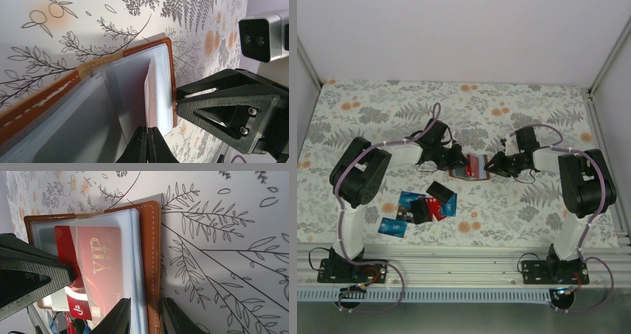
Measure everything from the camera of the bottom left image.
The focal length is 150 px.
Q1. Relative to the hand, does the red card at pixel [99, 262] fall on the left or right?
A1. left

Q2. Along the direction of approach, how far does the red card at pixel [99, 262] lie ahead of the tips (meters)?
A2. Approximately 0.024 meters.

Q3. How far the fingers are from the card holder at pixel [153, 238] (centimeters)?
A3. Distance is 4.4 centimeters.

